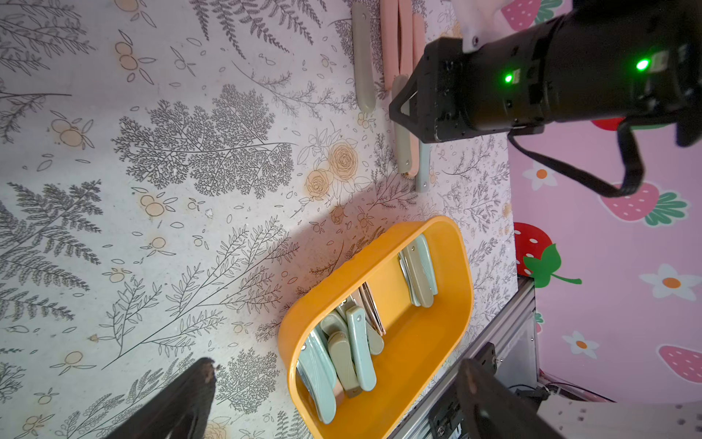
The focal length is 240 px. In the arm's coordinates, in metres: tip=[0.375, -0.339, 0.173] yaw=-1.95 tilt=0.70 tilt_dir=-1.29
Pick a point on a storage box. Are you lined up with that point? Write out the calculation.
Storage box: pixel (425, 331)
Going straight down, the gripper lands at: (247, 276)
Error right in the picture ≈ 0.222 m
Error up in the picture ≈ -0.098 m
Picture right, in the arm's axes = (cos(yaw), sin(yaw)) = (cos(-1.95), sin(-1.95)) = (-0.370, -0.929)
Picture up, in the arm's axes = (-sin(yaw), cos(yaw)) = (0.929, -0.370)
Move = error right · picture right + error up · picture up = 0.222 · (-0.370, -0.929) + (-0.098) · (0.929, -0.370) = (-0.173, -0.170) m
New position = tip + move = (0.375, -0.339) + (-0.173, -0.170) = (0.202, -0.509) m
Distance to move = √((-0.173)² + (-0.170)²) = 0.243 m
Lined up (within 0.02 m)? 0.243 ≥ 0.02, so no
